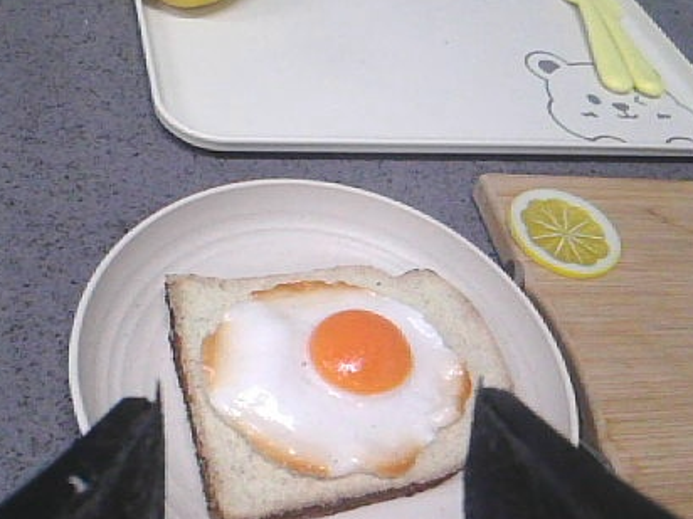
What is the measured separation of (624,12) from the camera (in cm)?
63.7

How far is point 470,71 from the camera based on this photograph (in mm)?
540

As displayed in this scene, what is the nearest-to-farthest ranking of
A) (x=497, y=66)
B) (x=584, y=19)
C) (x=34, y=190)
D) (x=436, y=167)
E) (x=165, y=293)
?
(x=165, y=293), (x=34, y=190), (x=436, y=167), (x=497, y=66), (x=584, y=19)

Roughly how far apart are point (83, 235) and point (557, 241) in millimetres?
231

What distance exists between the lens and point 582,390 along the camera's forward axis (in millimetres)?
361

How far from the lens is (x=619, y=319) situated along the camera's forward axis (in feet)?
1.308

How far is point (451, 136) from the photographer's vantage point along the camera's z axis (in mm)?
487

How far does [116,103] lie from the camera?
430 millimetres

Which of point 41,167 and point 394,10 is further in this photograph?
point 394,10

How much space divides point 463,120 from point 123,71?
0.658 feet

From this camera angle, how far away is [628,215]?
456 mm

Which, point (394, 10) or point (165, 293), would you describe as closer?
point (165, 293)

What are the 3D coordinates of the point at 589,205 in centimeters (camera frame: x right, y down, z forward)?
(13.1, -2.9, 45.1)

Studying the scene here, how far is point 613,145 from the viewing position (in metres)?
0.509

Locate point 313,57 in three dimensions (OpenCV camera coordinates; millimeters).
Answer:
(-20, -124, 504)

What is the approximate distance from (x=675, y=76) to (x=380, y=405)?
1.304ft

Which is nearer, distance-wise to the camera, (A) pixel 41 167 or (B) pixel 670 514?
(B) pixel 670 514

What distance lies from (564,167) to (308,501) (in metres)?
0.288

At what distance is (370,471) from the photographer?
301mm

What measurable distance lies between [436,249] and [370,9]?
242 millimetres

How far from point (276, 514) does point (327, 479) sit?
0.022 meters

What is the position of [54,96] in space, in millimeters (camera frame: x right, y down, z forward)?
(-151, -84, 421)

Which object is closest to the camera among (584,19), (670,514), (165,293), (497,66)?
(670,514)
